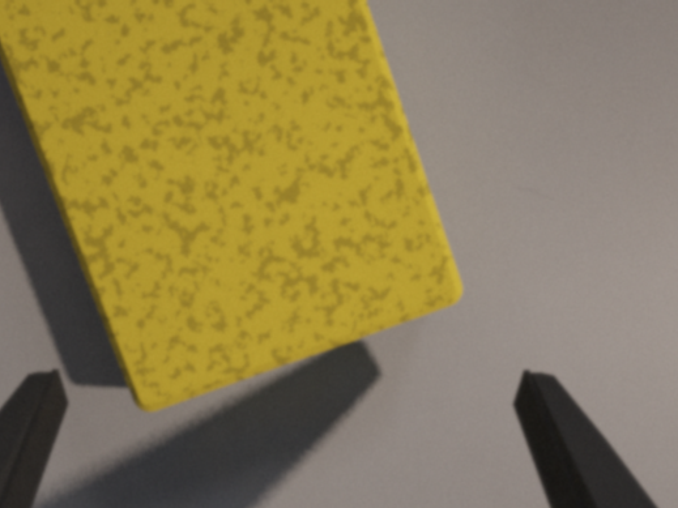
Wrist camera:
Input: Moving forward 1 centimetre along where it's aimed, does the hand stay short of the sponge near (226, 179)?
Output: Yes.
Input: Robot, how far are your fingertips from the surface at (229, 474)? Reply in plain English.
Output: It measures 4.6 centimetres.
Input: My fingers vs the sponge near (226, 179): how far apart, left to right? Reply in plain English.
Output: Approximately 1.3 centimetres left.
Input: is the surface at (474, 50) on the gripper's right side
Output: Yes.
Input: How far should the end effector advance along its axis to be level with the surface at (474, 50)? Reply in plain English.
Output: Estimated 6.8 centimetres.
